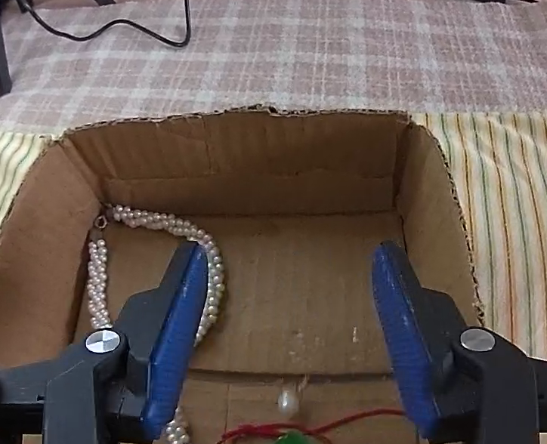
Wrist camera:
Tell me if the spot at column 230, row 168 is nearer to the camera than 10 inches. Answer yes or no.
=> yes
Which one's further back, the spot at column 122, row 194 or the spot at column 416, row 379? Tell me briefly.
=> The spot at column 122, row 194 is further away.
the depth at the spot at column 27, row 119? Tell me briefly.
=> The camera is 11.5 inches from the spot at column 27, row 119.
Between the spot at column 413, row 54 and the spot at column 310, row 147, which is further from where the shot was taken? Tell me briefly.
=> The spot at column 413, row 54 is more distant.
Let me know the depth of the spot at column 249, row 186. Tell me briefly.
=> About 8.3 inches.
